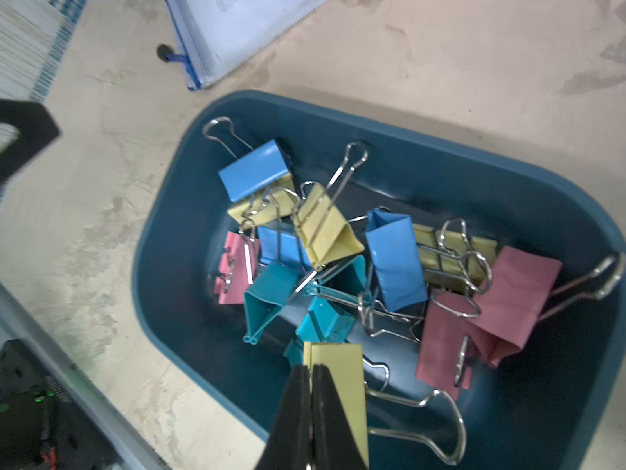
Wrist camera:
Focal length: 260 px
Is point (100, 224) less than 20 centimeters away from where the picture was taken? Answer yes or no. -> No.
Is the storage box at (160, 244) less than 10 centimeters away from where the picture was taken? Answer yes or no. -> No.
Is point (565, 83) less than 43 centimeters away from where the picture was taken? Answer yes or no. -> Yes.
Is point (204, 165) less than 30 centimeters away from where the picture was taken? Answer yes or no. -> Yes.
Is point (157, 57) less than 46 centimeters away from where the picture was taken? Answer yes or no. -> Yes.
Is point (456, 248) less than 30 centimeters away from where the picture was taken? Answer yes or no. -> Yes.
